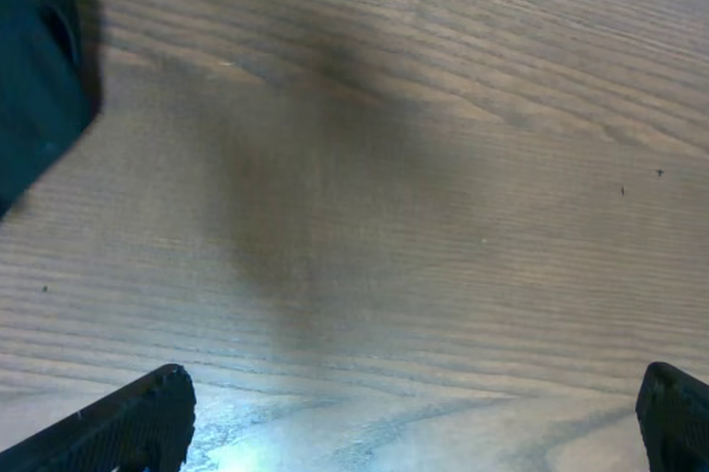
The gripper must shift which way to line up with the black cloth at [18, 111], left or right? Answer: left
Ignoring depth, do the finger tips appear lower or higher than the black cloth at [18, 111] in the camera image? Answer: lower
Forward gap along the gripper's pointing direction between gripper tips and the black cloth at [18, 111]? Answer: 0.153 m
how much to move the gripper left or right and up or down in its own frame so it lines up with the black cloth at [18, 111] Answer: 0.188 m left; 0.021 m up
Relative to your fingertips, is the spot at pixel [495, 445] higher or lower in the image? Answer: lower
